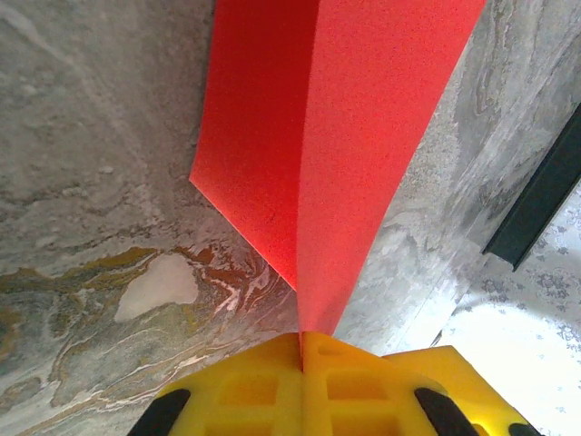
Query: What's the distance to the red paper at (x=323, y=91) from the camera position?
[A] 0.075 m [B] 0.162 m [C] 0.035 m
Result: A
Query: How far is the red paper laterally from where the fingertips are (m)?
Result: 0.005 m right
Query: In image space from the wrist cam, does the gripper go up or down toward the red paper?
[A] up [B] down
Result: A
